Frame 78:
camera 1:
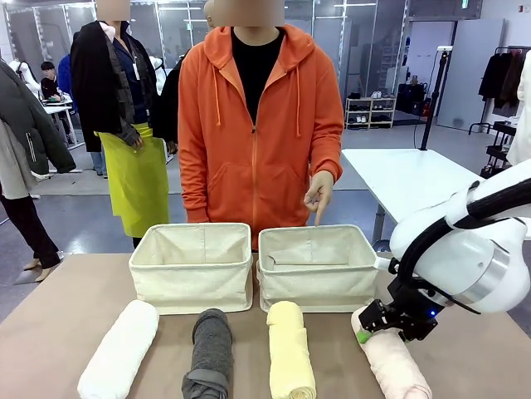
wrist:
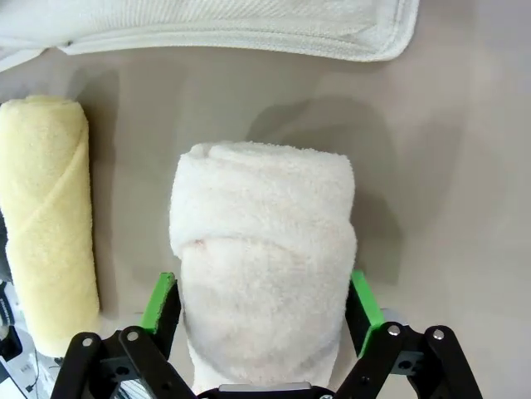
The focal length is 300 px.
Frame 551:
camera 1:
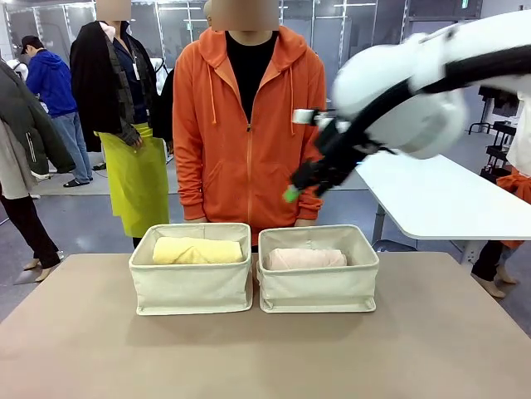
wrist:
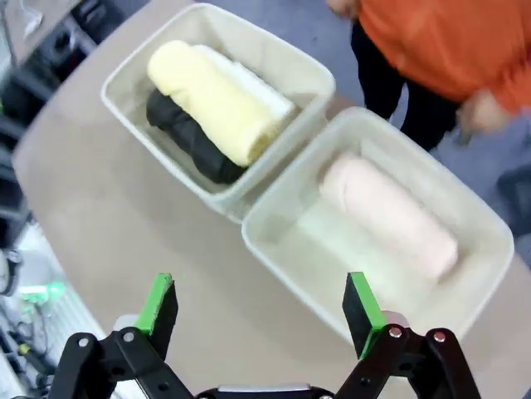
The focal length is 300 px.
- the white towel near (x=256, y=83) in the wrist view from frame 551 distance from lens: 42.3 centimeters.
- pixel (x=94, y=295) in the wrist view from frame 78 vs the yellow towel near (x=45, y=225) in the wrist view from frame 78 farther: Pixel (x=94, y=295) in the wrist view from frame 78.
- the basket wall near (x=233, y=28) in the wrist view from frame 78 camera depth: 13.1 centimeters.
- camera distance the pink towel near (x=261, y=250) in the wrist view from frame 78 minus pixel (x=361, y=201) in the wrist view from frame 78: -4.5 centimeters.
